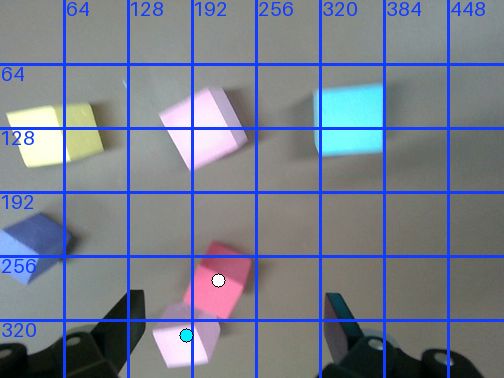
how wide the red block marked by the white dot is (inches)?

2.4 inches

